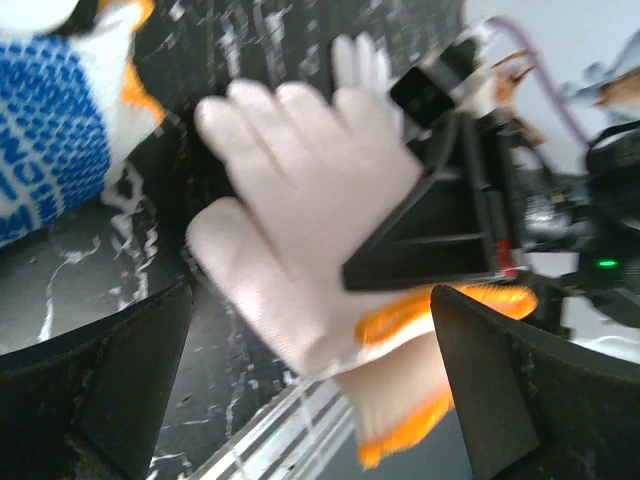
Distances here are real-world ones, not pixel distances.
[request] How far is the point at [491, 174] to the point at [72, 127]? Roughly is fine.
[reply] The point at [491, 174] and the point at [72, 127] sit about 20 cm from each other.
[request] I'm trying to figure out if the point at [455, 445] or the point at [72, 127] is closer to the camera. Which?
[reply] Of the point at [455, 445] and the point at [72, 127], the lower depth value goes to the point at [72, 127].
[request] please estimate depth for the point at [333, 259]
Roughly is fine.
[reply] Relative to the camera, the point at [333, 259] sits at a depth of 20 cm.
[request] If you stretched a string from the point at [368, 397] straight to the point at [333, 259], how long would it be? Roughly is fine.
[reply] The distance of the point at [368, 397] from the point at [333, 259] is about 7 cm.
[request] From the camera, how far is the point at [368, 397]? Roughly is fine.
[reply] From the viewpoint of this photo, the point at [368, 397] is 18 cm away.
